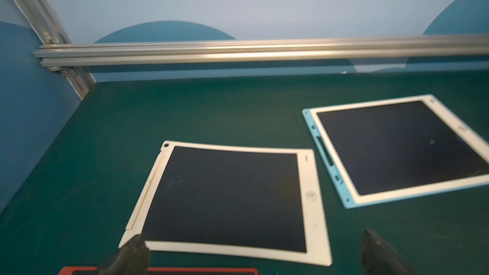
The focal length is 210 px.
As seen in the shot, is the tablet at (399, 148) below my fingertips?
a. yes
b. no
b. no

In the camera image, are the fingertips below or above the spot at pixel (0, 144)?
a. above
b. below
b. below

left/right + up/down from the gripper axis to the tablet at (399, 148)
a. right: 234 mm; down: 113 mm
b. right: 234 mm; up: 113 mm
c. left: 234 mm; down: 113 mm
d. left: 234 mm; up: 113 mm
a. right: 234 mm; down: 113 mm

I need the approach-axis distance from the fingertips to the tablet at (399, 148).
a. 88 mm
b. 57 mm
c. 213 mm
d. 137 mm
c. 213 mm

